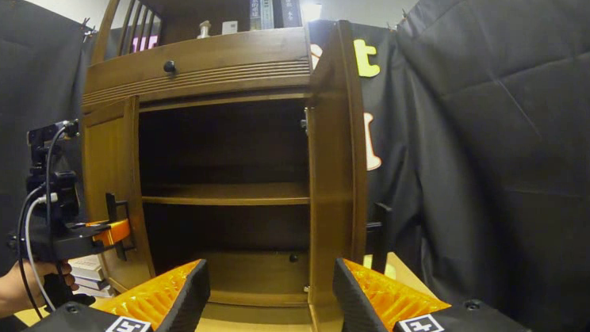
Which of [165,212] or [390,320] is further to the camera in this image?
[165,212]

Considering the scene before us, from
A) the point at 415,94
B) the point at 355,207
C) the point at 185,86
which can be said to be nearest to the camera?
the point at 355,207

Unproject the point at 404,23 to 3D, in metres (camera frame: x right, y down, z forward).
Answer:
(0.613, -0.852, 1.081)

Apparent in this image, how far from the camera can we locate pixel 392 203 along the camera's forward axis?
47.40 inches

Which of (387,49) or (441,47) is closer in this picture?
(441,47)

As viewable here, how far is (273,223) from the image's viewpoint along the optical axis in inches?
34.98

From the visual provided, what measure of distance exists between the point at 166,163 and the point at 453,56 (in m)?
1.187

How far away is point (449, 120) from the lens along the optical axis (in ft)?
2.848

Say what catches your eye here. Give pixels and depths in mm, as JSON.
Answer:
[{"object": "shoe cabinet", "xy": [205, 72], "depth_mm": 452}]

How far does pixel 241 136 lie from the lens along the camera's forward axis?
834 mm

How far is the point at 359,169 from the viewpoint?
0.587 ft

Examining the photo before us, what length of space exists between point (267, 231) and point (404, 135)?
0.845 m

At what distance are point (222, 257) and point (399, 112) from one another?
1101mm

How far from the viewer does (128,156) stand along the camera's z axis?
342 mm

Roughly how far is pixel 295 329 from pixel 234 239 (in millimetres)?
470

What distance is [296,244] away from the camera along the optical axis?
87.5cm

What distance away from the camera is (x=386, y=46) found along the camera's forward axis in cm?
124.6

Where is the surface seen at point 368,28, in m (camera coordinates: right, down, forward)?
(0.467, -0.935, 1.296)
